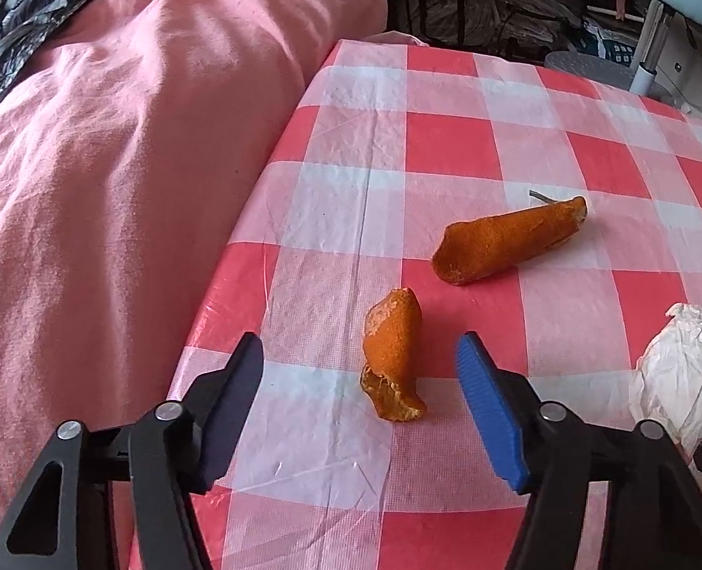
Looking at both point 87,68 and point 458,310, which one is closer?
point 458,310

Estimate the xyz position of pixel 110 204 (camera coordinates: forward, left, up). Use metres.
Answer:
(0.147, 0.117, 0.036)

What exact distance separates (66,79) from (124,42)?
0.204ft

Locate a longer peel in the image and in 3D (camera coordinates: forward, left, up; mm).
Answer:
(508, 240), at (148, -68, 18)

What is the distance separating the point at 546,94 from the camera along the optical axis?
0.225m

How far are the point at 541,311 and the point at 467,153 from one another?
10.2 cm

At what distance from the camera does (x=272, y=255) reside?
0.551 ft

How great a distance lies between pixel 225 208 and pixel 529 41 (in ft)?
4.155

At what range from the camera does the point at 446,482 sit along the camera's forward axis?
0.392 ft

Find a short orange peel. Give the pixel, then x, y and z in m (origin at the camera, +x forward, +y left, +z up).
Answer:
(393, 356), at (0.127, -0.015, -0.025)

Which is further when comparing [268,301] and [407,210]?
[407,210]

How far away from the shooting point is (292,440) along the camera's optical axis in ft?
0.425

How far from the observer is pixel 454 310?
0.153m

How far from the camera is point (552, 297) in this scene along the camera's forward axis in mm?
152

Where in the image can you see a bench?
[585,531]

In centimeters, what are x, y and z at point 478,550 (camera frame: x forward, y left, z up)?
(10.5, -4.6, -10.1)

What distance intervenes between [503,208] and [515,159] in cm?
4.2

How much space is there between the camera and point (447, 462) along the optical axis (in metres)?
0.123

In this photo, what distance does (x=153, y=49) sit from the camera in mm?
194
